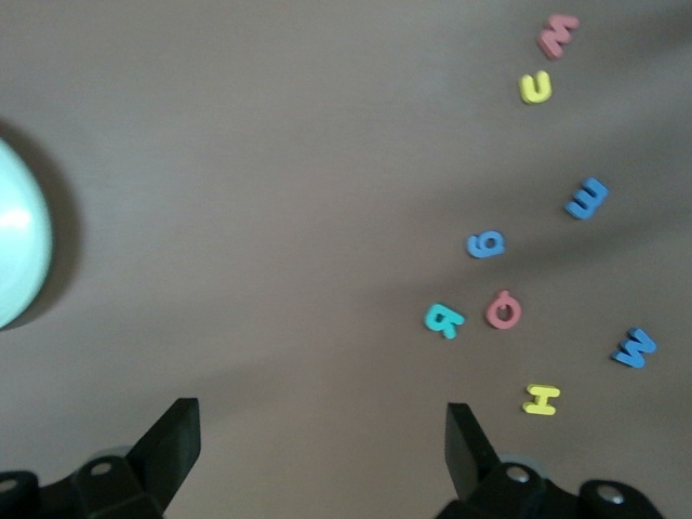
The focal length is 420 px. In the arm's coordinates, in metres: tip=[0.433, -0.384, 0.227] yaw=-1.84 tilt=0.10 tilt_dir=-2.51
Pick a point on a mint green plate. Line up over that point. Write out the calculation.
Mint green plate: at (25, 218)
Where the gripper would land: (319, 292)
Offset right in the image ≈ -0.251 m
Offset up in the image ≈ 0.077 m
Image right, in the arm's axes = (cos(yaw), sin(yaw)) = (cos(-1.84), sin(-1.84)) = (-0.266, -0.964)
Image up, in the arm's axes = (-sin(yaw), cos(yaw)) = (0.964, -0.266)
Move = offset right × image right + offset up × image up = -0.251 × (-0.266, -0.964) + 0.077 × (0.964, -0.266) = (0.141, 0.221) m
Goal = tip + move = (0.433, -0.384) + (0.141, 0.221) = (0.574, -0.163) m
Length of the move = √(0.141² + 0.221²) = 0.262 m
Already lined up (within 0.02 m)? 0.262 ≥ 0.02, so no
